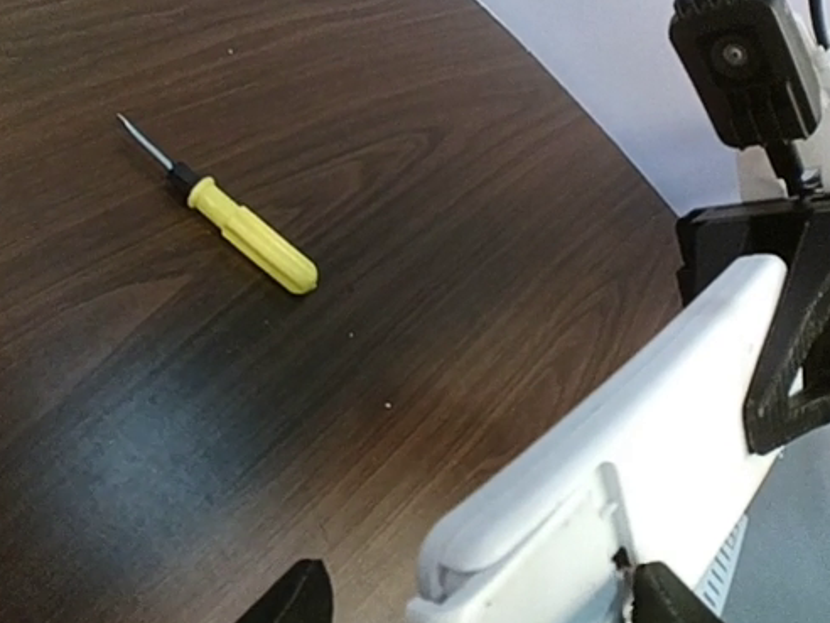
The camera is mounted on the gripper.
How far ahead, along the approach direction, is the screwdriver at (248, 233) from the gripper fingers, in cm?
approximately 19.7 centimeters
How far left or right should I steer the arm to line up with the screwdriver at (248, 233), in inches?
4.6 inches left
